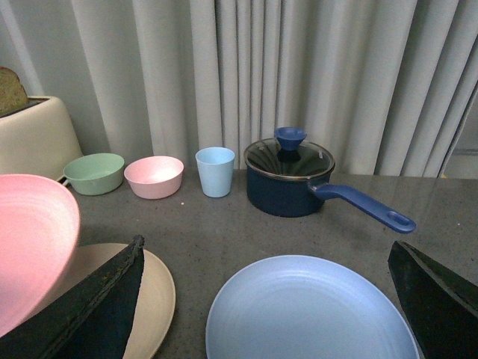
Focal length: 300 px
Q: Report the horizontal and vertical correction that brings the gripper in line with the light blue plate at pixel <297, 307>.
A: Approximately 6.6cm to the right and 25.6cm down.
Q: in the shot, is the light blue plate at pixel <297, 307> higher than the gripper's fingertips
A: No.
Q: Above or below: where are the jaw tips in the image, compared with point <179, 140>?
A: In the image, the jaw tips are below point <179, 140>.
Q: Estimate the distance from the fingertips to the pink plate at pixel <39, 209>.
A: 35.1cm from the fingertips.
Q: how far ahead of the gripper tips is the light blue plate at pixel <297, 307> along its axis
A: 17.2cm more.
